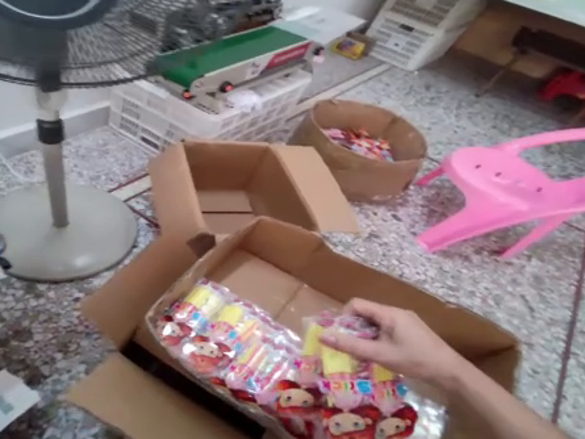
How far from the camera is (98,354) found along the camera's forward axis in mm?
824

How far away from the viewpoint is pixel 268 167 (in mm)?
1193

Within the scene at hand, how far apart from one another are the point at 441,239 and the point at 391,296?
0.762 m

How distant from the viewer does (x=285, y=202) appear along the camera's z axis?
4.012 ft

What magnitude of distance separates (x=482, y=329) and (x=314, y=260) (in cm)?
26.9

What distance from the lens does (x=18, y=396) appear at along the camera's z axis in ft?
2.137

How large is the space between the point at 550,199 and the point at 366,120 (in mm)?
607

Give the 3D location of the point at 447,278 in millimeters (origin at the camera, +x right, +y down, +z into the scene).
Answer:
(435, 223, 1372)

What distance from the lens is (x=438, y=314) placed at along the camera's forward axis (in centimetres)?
71.9

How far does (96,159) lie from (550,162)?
81.98 inches

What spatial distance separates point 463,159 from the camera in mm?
1365

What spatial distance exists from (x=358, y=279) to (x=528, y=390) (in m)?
0.746

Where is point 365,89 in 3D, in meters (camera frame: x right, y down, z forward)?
(0.348, -0.865, 2.137)

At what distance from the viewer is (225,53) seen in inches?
45.79

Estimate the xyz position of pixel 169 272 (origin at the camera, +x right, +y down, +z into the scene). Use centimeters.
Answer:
(-20.8, 11.7, 67.8)

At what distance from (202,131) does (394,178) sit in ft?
2.023

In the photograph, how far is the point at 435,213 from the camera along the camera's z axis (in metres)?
1.632

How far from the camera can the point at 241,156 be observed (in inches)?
44.62
